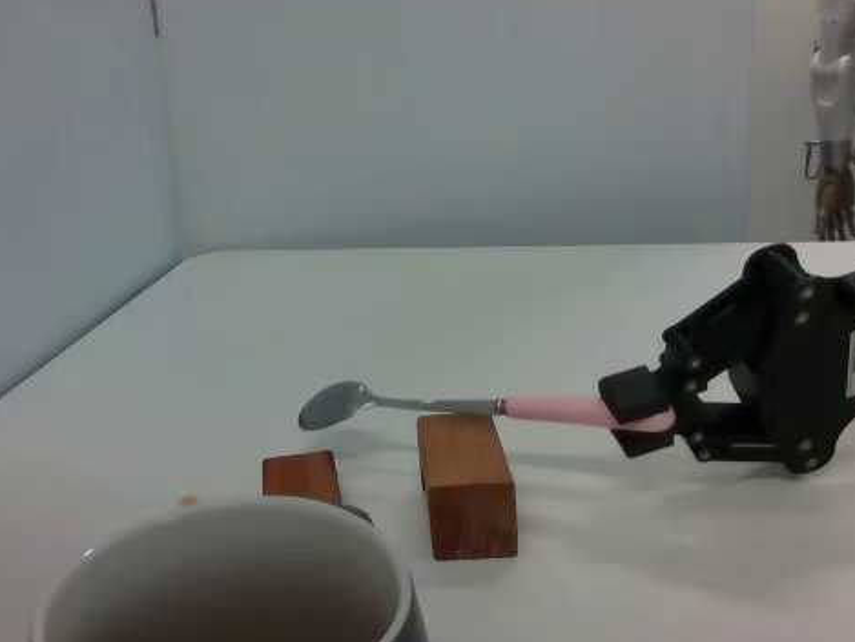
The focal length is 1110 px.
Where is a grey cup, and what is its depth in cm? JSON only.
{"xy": [261, 619], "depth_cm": 25.4}
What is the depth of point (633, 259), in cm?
68.7
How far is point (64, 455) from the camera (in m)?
0.51
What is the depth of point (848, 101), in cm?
201.4
